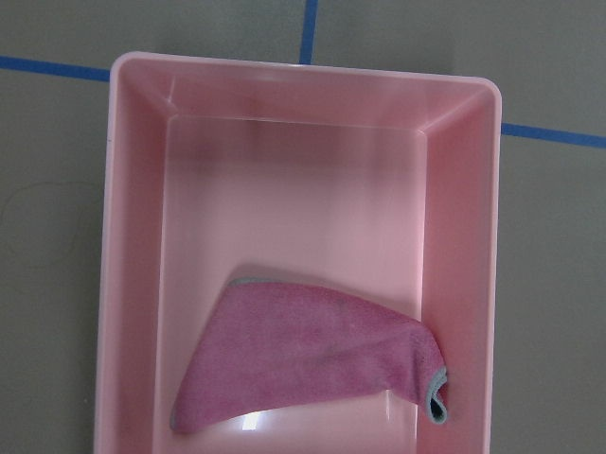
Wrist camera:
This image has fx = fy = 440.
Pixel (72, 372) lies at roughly 359 millimetres from the camera.
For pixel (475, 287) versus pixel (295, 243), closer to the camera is pixel (475, 287).
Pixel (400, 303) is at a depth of 379 millimetres.
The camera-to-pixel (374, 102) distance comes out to 321 millimetres.
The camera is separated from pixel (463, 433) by 306 millimetres.
